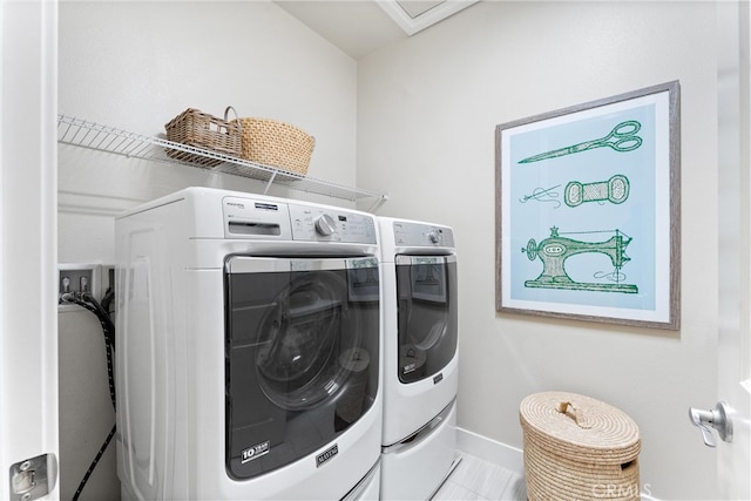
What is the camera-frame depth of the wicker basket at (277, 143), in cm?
153.3
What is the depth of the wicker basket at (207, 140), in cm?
133.8
